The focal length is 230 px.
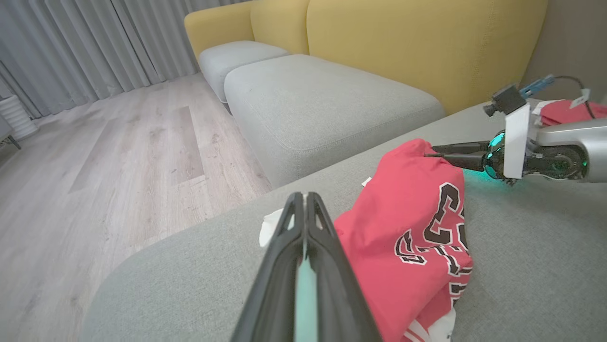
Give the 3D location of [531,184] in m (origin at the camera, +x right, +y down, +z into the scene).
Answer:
(0.343, 0.006, 0.333)

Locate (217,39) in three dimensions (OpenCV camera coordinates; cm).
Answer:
(-85.6, -142.0, 228.2)

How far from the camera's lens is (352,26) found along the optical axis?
1.064 m

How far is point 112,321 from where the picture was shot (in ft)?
0.933

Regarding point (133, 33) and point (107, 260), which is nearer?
point (107, 260)

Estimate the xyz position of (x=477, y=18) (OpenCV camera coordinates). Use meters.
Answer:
(0.484, -0.451, 0.614)

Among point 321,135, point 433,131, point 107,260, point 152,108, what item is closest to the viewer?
point 433,131

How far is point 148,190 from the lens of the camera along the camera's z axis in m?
1.127

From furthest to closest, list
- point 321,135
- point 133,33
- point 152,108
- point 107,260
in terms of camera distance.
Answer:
point 133,33 > point 152,108 > point 107,260 > point 321,135

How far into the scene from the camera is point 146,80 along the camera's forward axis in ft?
9.468

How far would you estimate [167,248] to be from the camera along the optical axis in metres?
0.368

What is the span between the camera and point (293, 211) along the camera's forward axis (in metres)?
0.093

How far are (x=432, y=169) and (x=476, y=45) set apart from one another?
0.594 m

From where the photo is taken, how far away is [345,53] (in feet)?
3.835

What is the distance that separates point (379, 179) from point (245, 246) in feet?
0.703

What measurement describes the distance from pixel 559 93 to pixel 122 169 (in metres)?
2.016

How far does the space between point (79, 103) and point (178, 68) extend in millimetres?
1241

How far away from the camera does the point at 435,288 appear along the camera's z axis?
0.647 feet

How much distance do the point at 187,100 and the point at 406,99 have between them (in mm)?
2077

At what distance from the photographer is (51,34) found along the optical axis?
2.285 metres

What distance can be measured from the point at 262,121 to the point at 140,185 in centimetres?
83.7

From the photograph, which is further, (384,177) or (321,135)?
(321,135)

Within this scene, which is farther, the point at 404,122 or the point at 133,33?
the point at 133,33
